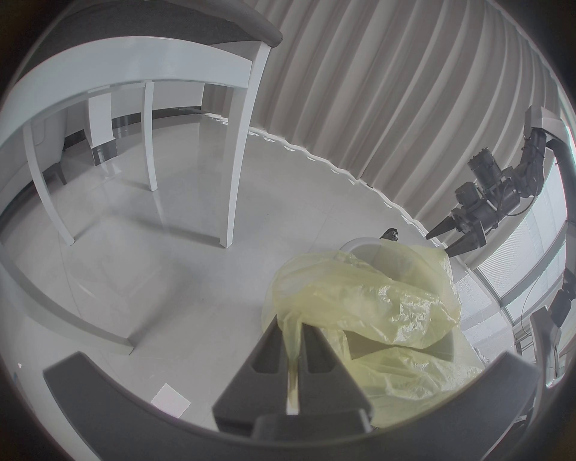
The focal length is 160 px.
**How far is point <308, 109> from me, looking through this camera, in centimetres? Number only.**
102.3

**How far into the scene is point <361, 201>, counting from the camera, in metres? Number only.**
0.937

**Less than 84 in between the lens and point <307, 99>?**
yes

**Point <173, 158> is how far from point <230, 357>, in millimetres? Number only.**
843

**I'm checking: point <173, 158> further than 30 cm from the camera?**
yes

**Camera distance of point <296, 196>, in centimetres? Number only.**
69.7

